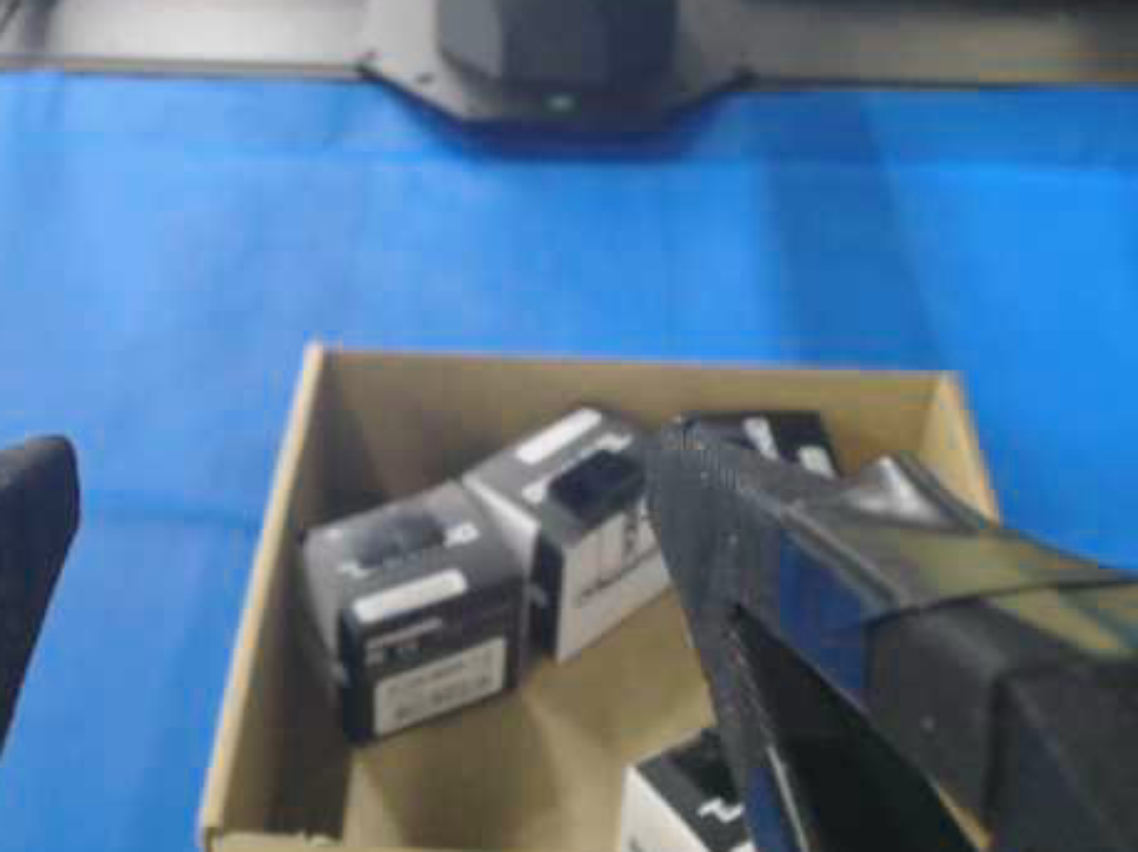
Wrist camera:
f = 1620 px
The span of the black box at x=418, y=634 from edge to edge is 70 mm.
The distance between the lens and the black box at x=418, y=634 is 478 mm.
